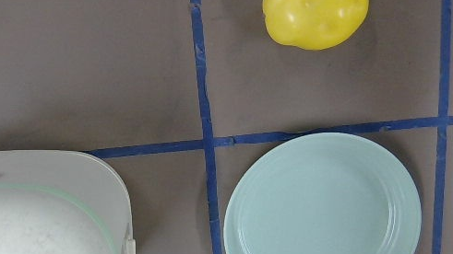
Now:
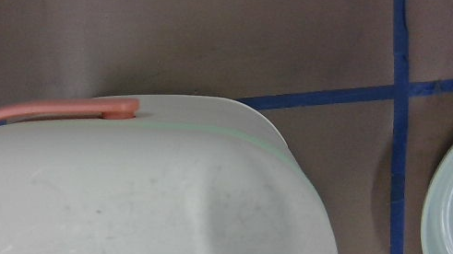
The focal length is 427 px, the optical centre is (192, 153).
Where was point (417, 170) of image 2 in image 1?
[225, 198]
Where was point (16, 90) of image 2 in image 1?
out of view
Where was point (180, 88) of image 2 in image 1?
[51, 143]
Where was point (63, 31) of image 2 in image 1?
out of view
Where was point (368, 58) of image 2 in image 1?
[184, 121]
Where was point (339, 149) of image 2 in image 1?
[169, 185]
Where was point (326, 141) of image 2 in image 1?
[160, 179]
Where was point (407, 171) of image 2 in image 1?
[218, 199]
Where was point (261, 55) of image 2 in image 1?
[109, 119]
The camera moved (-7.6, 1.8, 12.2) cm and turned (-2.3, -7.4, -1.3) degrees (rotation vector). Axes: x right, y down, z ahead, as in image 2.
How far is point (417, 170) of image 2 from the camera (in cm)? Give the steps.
In image 1: (225, 198)
Lens distortion: small
Corrected for the turn = (225, 198) rotated by (2.3, 7.4, 1.3) degrees = (280, 183)
Parallax in x = 280 - 417 = -137 px
Pixels from centre = 280 - 192 = 88 px
Depth = (focal length * move right - pixels from centre * move ahead) / parallax = (427 * (-7.6) - 88 * 12.2) / (-137) = (-3245.2 - 1073.6) / (-137) = -4318.8 / (-137) = 31.5 cm
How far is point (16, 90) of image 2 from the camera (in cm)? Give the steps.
In image 1: out of view, so can't triangulate
Depth by eye ≈ 33.4 cm
